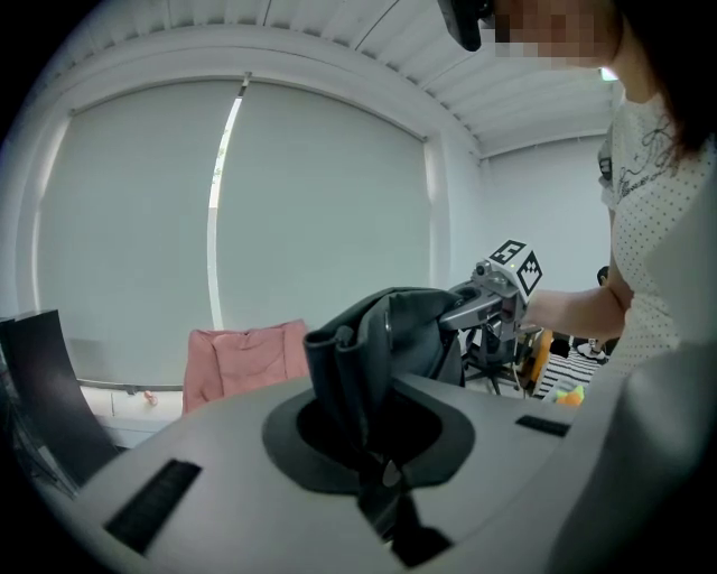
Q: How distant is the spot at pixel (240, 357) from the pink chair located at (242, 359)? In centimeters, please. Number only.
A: 1.6
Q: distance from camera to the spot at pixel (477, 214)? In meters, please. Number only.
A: 1.745
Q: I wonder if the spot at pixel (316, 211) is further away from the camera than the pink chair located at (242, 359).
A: Yes.
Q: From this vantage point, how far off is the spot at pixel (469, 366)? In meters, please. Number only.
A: 1.626
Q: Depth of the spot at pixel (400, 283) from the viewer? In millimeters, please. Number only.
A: 1461
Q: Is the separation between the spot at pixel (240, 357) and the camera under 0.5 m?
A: No.
